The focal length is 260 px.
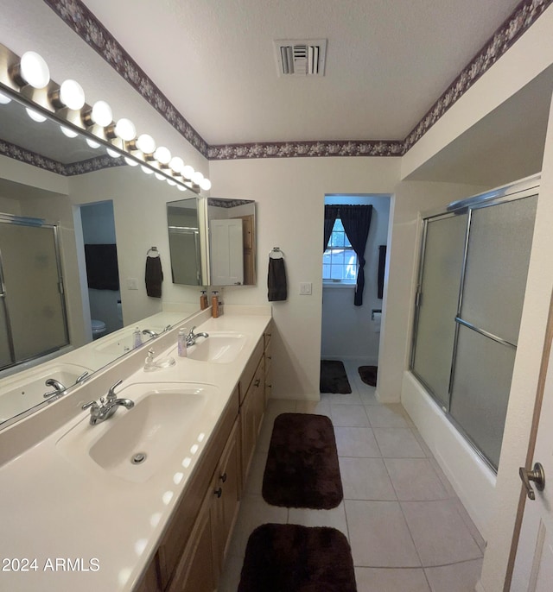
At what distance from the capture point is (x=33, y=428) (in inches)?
32.7

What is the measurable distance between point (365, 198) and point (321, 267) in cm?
148

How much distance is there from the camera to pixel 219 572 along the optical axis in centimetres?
104

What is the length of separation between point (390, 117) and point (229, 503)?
249 centimetres

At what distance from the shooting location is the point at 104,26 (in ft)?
3.58

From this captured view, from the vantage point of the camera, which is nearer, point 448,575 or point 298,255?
point 448,575

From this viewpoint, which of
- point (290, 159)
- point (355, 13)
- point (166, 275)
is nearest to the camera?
point (355, 13)

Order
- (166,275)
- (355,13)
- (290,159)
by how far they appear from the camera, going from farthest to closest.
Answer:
(290,159) > (166,275) > (355,13)

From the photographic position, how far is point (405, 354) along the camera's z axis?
2.42 metres

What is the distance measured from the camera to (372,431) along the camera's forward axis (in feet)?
6.93

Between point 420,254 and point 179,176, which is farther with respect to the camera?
point 420,254

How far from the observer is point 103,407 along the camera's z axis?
0.95 m

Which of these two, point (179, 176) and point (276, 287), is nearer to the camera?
point (179, 176)

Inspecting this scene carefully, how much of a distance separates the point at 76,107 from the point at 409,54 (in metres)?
1.48

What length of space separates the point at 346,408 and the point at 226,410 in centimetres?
169

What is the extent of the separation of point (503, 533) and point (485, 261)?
4.20ft

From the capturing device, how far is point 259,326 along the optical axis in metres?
2.11

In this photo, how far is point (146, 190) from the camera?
153cm

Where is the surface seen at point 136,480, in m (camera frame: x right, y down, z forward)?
(-0.46, 0.61, 0.84)

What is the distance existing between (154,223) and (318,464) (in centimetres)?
194

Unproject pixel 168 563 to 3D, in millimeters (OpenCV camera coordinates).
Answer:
(-271, 671, 638)

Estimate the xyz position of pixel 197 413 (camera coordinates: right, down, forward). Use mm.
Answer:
(-317, 472, 1022)

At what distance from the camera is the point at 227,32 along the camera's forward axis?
3.67ft
